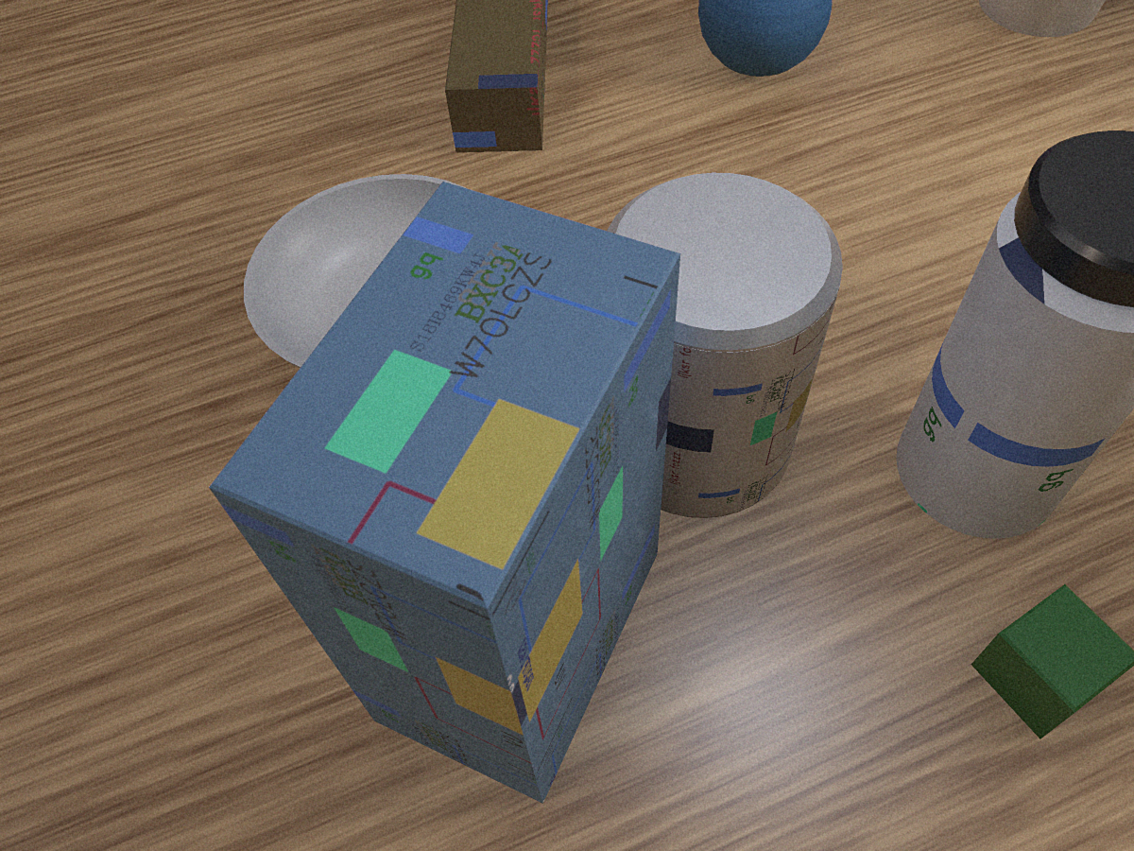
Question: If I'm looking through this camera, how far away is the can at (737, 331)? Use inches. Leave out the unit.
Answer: 11

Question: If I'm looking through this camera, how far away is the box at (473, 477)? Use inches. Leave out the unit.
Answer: 8

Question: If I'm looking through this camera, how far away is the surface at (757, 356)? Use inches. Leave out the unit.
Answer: 11

